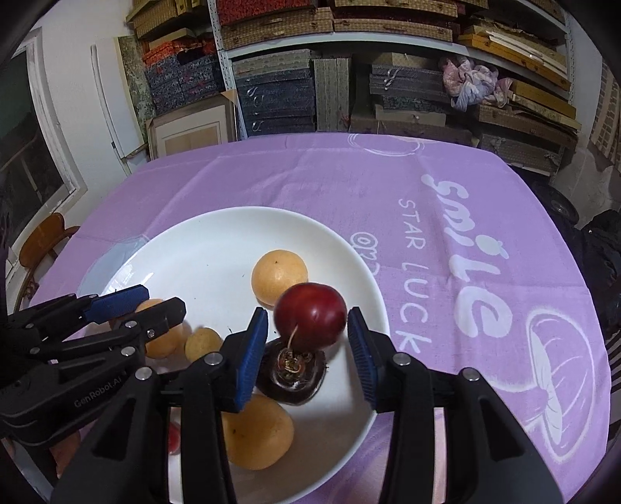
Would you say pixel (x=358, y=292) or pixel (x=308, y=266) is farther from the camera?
pixel (x=308, y=266)
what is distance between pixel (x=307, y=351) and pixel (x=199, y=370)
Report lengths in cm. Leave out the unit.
7
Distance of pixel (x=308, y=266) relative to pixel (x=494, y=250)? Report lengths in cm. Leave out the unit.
20
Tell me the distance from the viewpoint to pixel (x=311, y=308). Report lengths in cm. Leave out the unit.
11
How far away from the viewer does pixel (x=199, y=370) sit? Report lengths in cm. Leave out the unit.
7
